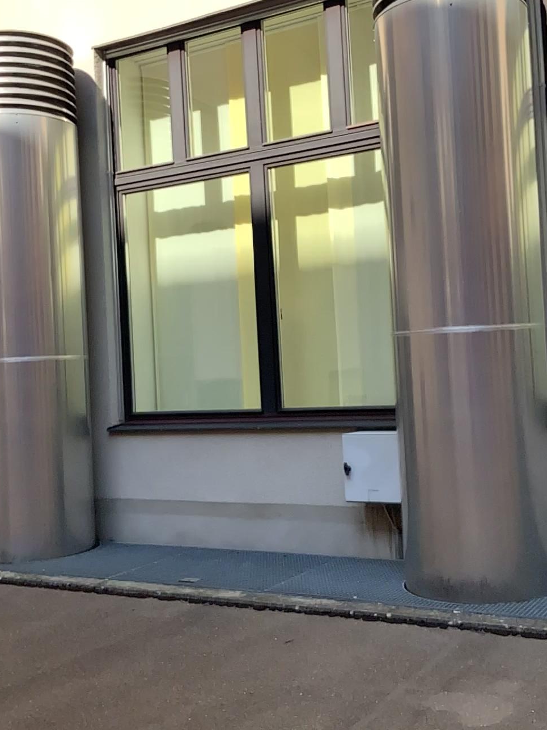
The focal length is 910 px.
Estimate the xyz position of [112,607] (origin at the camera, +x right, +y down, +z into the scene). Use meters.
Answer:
(-0.83, 1.25, 4.83)

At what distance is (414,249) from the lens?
14.3 feet

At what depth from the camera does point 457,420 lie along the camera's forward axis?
14.2 feet

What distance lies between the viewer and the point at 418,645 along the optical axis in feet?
12.8

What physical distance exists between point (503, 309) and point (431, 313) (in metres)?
0.38

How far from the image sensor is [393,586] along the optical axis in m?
4.67

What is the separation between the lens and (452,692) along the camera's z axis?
3.38 metres

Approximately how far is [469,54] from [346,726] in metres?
3.08

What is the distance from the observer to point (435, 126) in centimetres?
433

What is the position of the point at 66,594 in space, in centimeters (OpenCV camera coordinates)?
(-113, 125, 511)

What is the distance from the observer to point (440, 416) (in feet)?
14.3

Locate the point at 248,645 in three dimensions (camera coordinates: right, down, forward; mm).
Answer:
(-107, 1238, 4093)

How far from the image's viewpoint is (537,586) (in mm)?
4538

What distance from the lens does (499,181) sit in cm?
440
